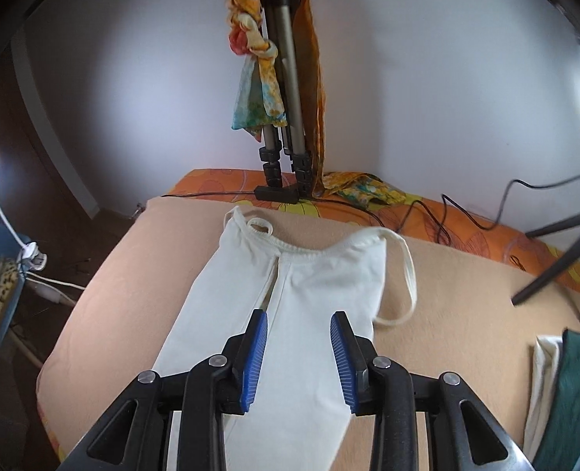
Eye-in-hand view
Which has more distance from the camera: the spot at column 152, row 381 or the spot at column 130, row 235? The spot at column 130, row 235.
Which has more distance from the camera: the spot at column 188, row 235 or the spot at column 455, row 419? The spot at column 188, row 235.
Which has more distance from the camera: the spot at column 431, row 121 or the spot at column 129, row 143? The spot at column 129, row 143.
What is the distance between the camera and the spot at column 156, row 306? 26.8cm.
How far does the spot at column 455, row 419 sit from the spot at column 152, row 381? 9.5cm.
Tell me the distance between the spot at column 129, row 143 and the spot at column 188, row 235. 48.3cm.
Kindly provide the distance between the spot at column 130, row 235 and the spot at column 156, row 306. 20.4cm.
